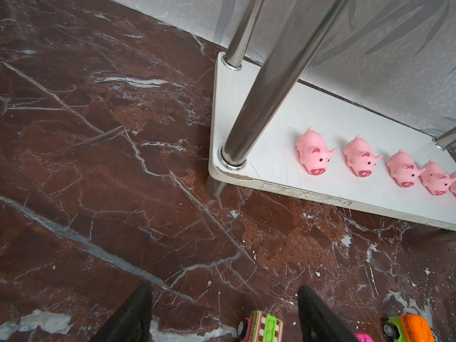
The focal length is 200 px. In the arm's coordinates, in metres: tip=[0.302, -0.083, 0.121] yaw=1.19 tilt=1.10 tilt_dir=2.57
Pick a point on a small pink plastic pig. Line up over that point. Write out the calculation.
Small pink plastic pig: at (314, 153)
Spot straight below the gripper: (180, 314)
Offset right in the picture: about 0.109 m
Offset up in the picture: about 0.133 m
Picture right, in the arm's axes = (cos(yaw), sin(yaw)) = (cos(1.19), sin(1.19)) = (0.372, 0.928)
Picture up, in the arm's axes = (-sin(yaw), cos(yaw)) = (-0.928, 0.372)
Move = offset right * picture right + offset up * picture up = 0.109 * (0.372, 0.928) + 0.133 * (-0.928, 0.372) = (-0.083, 0.151) m
Goal = tip + move = (0.302, -0.083) + (-0.083, 0.151) = (0.219, 0.068) m
Length of the move = sqrt((-0.083)^2 + 0.151^2) = 0.172 m
Lined up to begin with (within 0.02 m)? 0.172 >= 0.02, so no
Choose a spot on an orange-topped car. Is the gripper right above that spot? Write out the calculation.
Orange-topped car: at (407, 328)
Spot straight below the gripper: (180, 314)
Offset right in the picture: about 0.246 m
Offset up in the picture: about -0.012 m
Picture right, in the arm's axes = (cos(yaw), sin(yaw)) = (cos(1.19), sin(1.19)) = (0.372, 0.928)
Picture up, in the arm's axes = (-sin(yaw), cos(yaw)) = (-0.928, 0.372)
Move = offset right * picture right + offset up * picture up = 0.246 * (0.372, 0.928) + (-0.012) * (-0.928, 0.372) = (0.103, 0.224) m
Goal = tip + move = (0.302, -0.083) + (0.103, 0.224) = (0.405, 0.141) m
Length of the move = sqrt(0.103^2 + 0.224^2) = 0.247 m
Lined up (within 0.02 m)? 0.247 >= 0.02, so no
